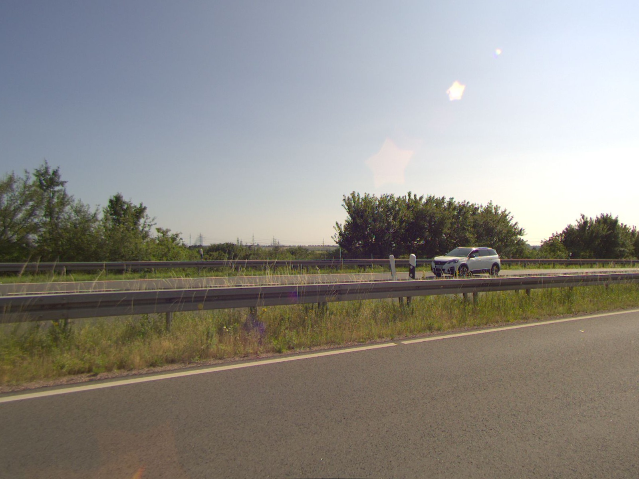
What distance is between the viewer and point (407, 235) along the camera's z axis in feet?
101

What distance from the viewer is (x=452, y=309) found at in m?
8.20

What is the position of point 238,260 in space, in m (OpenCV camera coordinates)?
(-4.15, 1.04, 20.48)

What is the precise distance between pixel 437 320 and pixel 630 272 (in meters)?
8.90

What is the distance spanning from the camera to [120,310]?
5283mm

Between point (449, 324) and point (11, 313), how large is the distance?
6.74 meters

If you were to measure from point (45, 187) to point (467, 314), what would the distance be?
2076 cm

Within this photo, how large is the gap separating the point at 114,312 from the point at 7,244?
709 inches

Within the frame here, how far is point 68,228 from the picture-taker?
65.3 feet

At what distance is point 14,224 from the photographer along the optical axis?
20.5 m

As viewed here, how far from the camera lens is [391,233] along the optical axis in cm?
3163

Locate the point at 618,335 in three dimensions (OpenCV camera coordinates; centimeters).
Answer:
(503, 154, 641)

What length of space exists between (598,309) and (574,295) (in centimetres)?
126

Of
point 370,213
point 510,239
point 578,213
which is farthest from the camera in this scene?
point 578,213

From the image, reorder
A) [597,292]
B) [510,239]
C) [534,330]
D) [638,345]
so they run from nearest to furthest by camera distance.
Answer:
[638,345] < [534,330] < [597,292] < [510,239]

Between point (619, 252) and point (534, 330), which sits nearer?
point (534, 330)

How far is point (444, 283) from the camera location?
819 centimetres

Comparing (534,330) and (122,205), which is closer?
(534,330)

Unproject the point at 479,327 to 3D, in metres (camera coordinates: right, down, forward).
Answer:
(2.84, 1.50, 6.88)

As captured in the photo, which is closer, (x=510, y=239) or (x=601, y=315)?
(x=601, y=315)

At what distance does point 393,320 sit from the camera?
24.2 feet

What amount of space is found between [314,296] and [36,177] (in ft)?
69.0

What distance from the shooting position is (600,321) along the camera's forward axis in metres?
7.51
